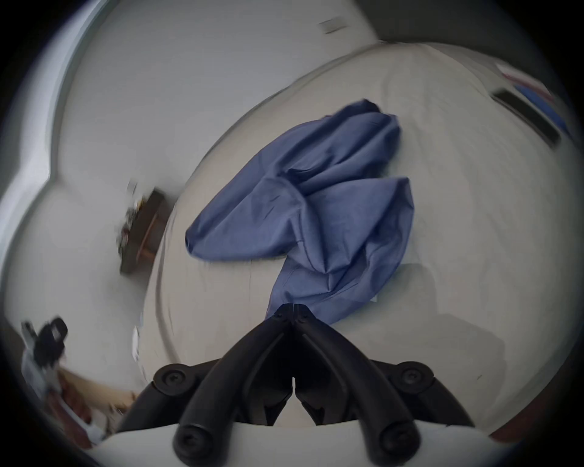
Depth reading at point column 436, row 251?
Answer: About 4.4 inches
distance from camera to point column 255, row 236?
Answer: About 8.2 inches
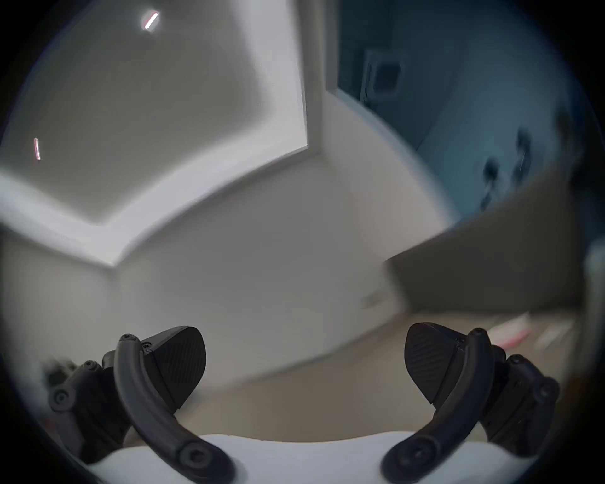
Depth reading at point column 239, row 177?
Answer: About 70.2 inches
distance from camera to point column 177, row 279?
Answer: About 59.0 inches
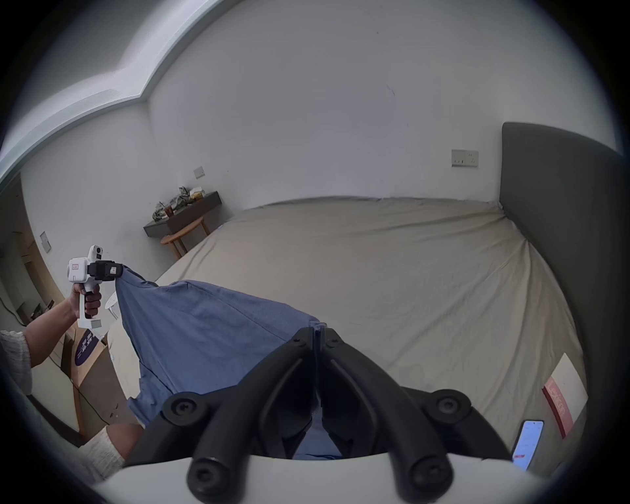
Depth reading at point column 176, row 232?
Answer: About 50.6 inches
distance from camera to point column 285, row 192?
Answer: About 53.6 inches
